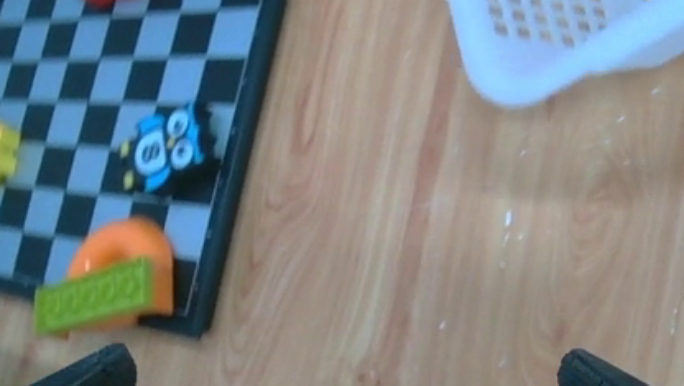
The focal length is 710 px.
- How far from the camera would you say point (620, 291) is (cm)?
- 35.8cm from the camera.
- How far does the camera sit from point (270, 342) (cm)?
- Roughly 44.6cm from the viewpoint.
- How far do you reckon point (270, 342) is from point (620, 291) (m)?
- Around 0.213m.
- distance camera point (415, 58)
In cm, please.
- Its depth is about 45.7cm.
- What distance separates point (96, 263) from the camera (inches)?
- 19.2in or so.
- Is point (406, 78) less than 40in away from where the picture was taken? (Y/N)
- Y.
